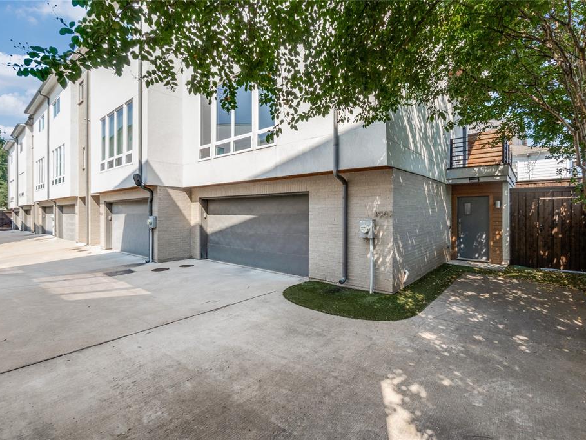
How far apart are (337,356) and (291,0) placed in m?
4.32

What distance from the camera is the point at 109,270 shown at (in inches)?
334

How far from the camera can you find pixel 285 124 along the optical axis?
6.57m

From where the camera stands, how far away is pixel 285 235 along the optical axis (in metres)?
7.64

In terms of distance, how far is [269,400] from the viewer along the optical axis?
2.49m

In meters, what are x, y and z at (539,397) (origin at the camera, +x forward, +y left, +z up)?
(2.46, -2.29, -1.64)

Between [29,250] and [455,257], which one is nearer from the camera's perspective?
[455,257]

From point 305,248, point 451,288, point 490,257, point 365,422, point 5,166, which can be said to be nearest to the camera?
point 365,422

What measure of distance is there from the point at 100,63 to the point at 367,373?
4157 mm

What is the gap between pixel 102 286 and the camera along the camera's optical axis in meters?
6.59

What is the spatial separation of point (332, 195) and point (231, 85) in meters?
3.49

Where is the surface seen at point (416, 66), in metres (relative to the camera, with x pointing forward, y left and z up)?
(4.06, -1.86, 2.30)

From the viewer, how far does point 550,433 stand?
80.9 inches

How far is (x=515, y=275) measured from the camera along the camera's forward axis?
696 cm

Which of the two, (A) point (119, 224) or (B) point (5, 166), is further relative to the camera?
(B) point (5, 166)

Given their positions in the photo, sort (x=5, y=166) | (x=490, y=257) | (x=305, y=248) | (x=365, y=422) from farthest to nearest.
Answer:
(x=5, y=166), (x=490, y=257), (x=305, y=248), (x=365, y=422)

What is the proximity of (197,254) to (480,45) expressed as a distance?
9.47 m

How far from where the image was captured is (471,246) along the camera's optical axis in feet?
29.9

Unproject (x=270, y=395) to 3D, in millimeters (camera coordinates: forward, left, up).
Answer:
(2569, 204, -1633)

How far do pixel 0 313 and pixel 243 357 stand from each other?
184 inches

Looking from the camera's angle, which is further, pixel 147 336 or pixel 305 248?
pixel 305 248

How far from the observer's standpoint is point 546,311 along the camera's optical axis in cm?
461

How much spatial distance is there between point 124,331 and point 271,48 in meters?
4.46
